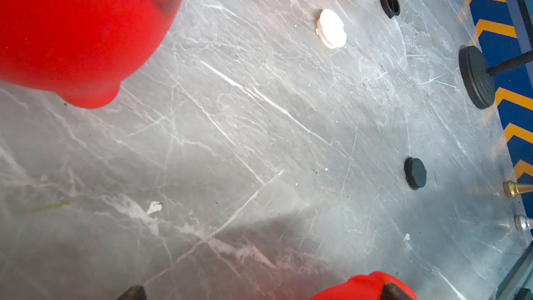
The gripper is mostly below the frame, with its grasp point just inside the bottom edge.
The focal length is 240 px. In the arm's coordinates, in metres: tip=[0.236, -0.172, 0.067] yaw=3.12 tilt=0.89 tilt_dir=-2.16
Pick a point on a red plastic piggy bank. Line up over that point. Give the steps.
Red plastic piggy bank: pixel (56, 20)
Going straight down, the gripper lands at: (213, 275)
Offset right in the picture ≈ -0.073 m
Offset up in the picture ≈ 0.073 m
Picture right, in the arm's axes = (cos(yaw), sin(yaw)) = (cos(3.12), sin(3.12)) = (-1.000, 0.022)
Picture up, in the arm's axes = (-sin(yaw), cos(yaw)) = (-0.022, -1.000)
Move = offset right × picture right + offset up × picture up = -0.073 × (-1.000, 0.022) + 0.073 × (-0.022, -1.000) = (0.071, -0.075) m
New position = tip + move = (0.236, -0.172) + (0.071, -0.075) = (0.307, -0.247) m
Distance to move = √(0.071² + (-0.075)²) = 0.103 m
Already lined up (within 0.02 m)? 0.103 ≥ 0.02, so no
